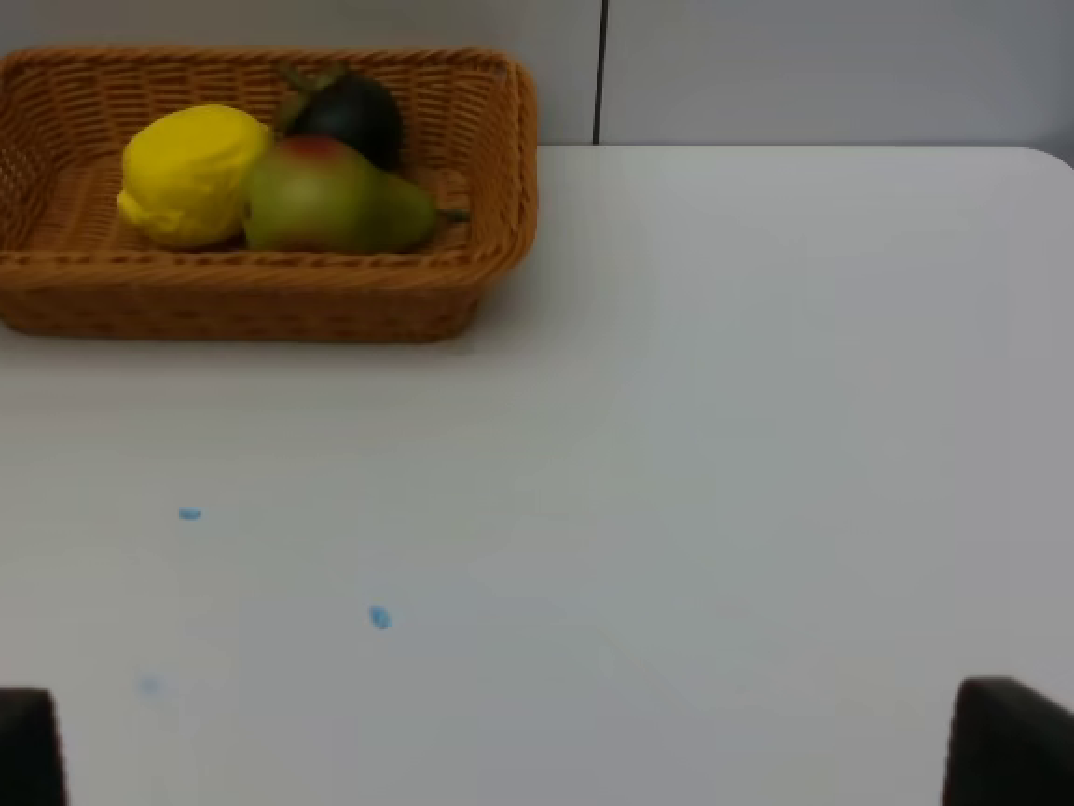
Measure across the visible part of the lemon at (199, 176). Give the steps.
Real size ≈ 5.7 cm
Opposite edges: (126, 151), (242, 192)
Apparent size = √((242 − 126)² + (192 − 151)²) = 123 px
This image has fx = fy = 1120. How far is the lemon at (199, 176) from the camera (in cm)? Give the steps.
Distance = focal length × real size ÷ apparent size = 1120 × 5.7 ÷ 123 = 51.9 cm
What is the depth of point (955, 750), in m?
0.119
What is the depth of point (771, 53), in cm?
62.8
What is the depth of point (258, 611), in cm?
44.4
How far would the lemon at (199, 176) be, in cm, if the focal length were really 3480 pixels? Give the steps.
Distance = focal length × real size ÷ apparent size = 3480 × 5.7 ÷ 123 = 161.3 cm
